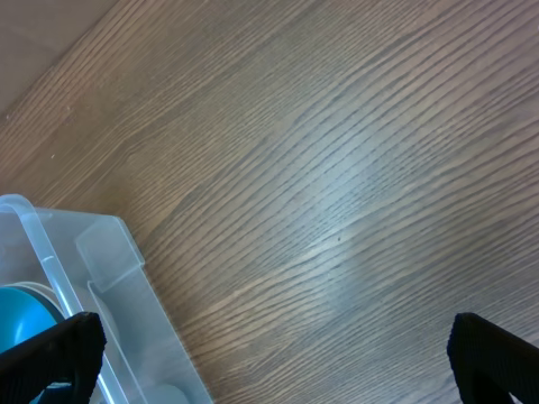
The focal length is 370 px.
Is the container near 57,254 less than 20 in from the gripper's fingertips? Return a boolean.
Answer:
true
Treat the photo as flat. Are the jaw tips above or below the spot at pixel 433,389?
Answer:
above
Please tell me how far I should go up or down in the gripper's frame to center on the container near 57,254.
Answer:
down by 3.7 in
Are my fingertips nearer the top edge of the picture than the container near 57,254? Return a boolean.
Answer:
false
